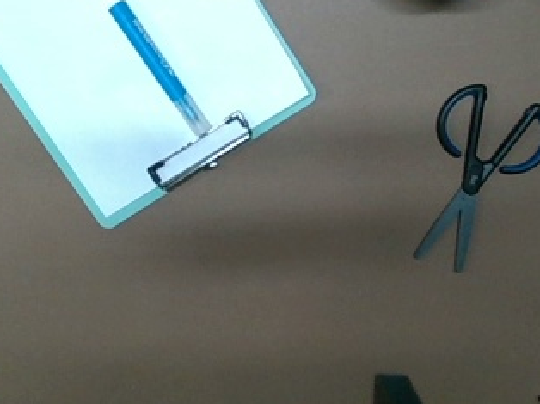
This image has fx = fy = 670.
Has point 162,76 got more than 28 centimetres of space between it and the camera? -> Yep.
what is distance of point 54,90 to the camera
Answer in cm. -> Maybe 55.2 centimetres.
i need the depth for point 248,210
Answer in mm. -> Maybe 587 millimetres.
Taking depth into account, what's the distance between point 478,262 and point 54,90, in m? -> Approximately 0.399 metres.
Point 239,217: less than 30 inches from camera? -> Yep.
